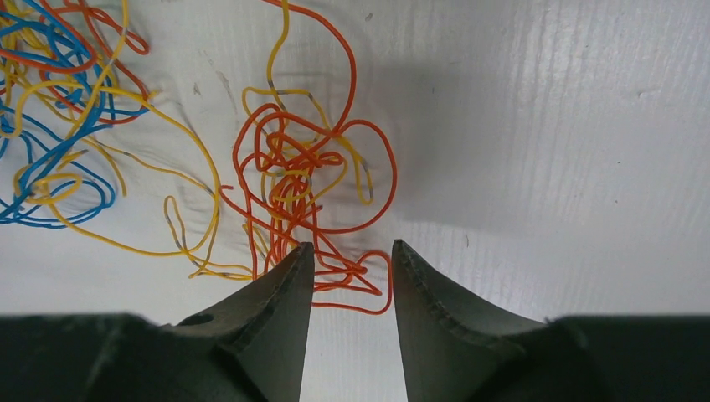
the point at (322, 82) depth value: 5.9 in
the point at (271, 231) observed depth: 7.1 in
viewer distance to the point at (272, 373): 2.9 in
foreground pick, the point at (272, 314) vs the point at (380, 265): The point at (272, 314)
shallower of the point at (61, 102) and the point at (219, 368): The point at (219, 368)
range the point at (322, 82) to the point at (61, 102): 5.6 in
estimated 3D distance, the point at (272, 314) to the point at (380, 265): 4.5 in
